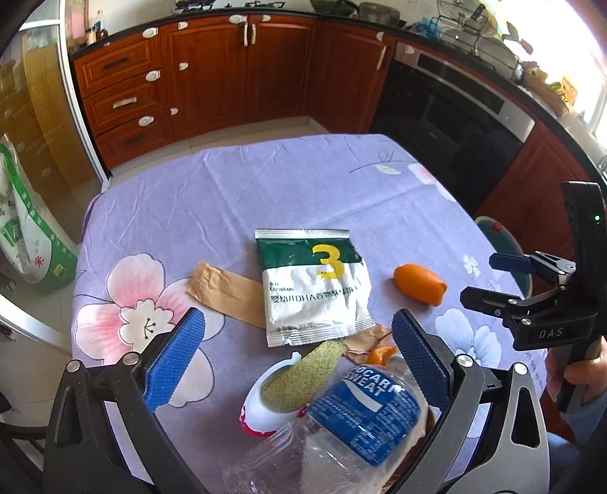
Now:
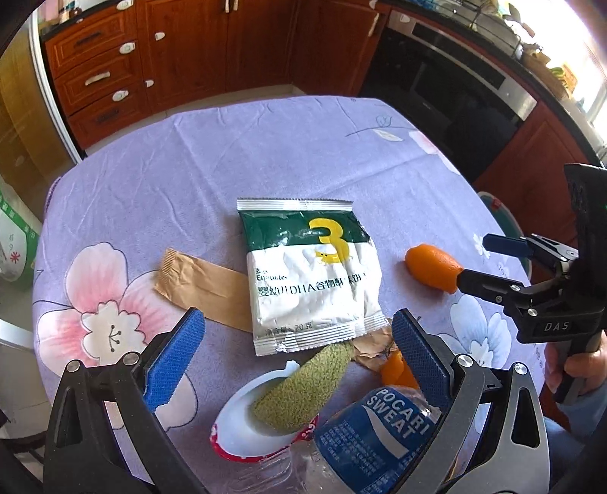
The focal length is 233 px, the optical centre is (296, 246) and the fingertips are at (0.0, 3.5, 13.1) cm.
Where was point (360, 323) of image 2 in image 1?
[352, 325]
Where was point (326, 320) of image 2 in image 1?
[323, 321]
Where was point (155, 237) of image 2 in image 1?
[189, 252]
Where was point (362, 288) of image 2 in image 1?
[353, 298]
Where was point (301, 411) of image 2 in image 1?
[302, 393]
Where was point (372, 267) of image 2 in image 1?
[363, 282]
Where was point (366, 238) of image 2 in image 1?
[359, 260]
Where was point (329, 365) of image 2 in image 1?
[325, 357]
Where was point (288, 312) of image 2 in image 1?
[294, 314]
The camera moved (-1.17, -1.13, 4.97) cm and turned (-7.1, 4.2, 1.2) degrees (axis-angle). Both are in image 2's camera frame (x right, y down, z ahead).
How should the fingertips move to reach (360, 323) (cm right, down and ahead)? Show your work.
Same point in image 1: (352, 325)
Lens distortion: small
Corrected for the turn = (352, 325) rotated by (7.1, -4.2, -1.2) degrees = (334, 292)
Disparity in y = 292 - 323 = -31 px
Pixels from centre = 292 - 246 = 46 px
Depth = (focal length * move down - pixels from centre * move ahead) / disparity = (233 * (-1.13) - 46 * 4.97) / (-31) = (-263.29 - 228.62) / (-31) = -491.91 / (-31) = 15.9 cm
Right of the camera ~ 4.7 cm
Down from the camera ~ 5.6 cm
From the fingertips = (right, down, depth) - fingertips = (4.7, 5.6, 15.9) - (0.0, 3.5, 13.1) = (4.7, 2.1, 2.8) cm
Would the fingertips close on that exact spot? no
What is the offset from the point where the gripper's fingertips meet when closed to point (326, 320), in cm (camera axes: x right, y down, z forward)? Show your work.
Same point in image 1: (323, 321)
Lens distortion: small
Corrected for the turn = (323, 321) rotated by (7.1, -4.2, -1.2) degrees = (306, 289)
Disparity in y = 289 - 320 = -31 px
Pixels from centre = 289 - 246 = 43 px
Depth = (focal length * move down - pixels from centre * move ahead) / disparity = (233 * (-1.13) - 43 * 4.97) / (-31) = (-263.29 - 213.71) / (-31) = -477 / (-31) = 15.4 cm
Right of the camera ~ 2.1 cm
Down from the camera ~ 5.1 cm
From the fingertips = (right, down, depth) - fingertips = (2.1, 5.1, 15.4) - (0.0, 3.5, 13.1) = (2.1, 1.6, 2.3) cm
Would the fingertips close on that exact spot? no
